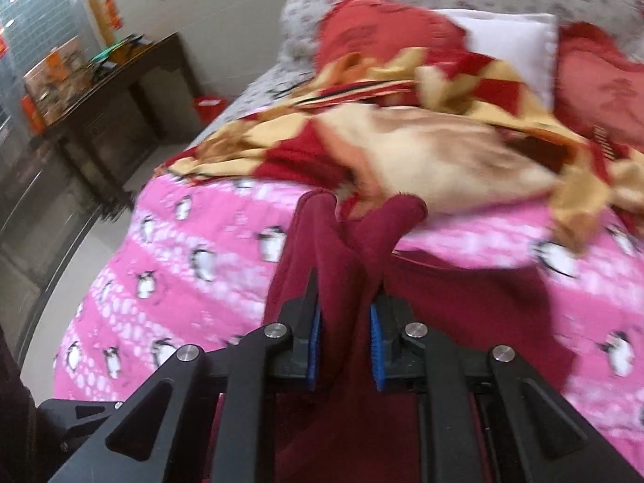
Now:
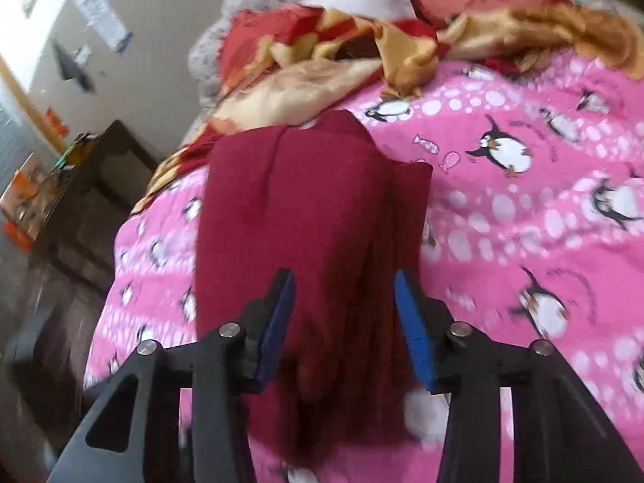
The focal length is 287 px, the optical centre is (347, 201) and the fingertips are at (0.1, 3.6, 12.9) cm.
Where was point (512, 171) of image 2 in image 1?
[615, 373]
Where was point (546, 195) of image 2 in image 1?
[621, 394]
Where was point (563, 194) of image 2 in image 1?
[629, 398]
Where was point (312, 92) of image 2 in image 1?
[485, 185]
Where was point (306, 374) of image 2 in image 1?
out of view
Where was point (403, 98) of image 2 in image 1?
[569, 251]
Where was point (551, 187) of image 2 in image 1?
[626, 391]
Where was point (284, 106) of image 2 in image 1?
[451, 189]
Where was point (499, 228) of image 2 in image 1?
[581, 407]
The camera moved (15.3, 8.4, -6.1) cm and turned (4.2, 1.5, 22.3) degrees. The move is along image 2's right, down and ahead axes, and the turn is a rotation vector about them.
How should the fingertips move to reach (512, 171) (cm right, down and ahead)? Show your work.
Match in image 1: (615, 373)
Lens distortion: too large to triangulate
Estimated depth ≈ 19.2 cm
Right of the camera ≈ 12.6 cm
Down from the camera ≈ -2.3 cm
From the fingertips = (right, down, depth) - fingertips = (12.6, -2.3, 19.2) - (0.1, 3.6, 12.9) = (12.5, -5.9, 6.3) cm
Between the fingers? no
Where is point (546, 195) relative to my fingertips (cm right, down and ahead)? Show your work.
Match in image 1: (621, 394)
Lens distortion: too large to triangulate
Estimated depth ≈ 18.0 cm
Right of the camera ≈ 15.2 cm
Down from the camera ≈ -0.5 cm
From the fingertips = (right, down, depth) - fingertips = (15.2, -0.5, 18.0) - (0.1, 3.6, 12.9) = (15.1, -4.1, 5.1) cm
Between the fingers? no
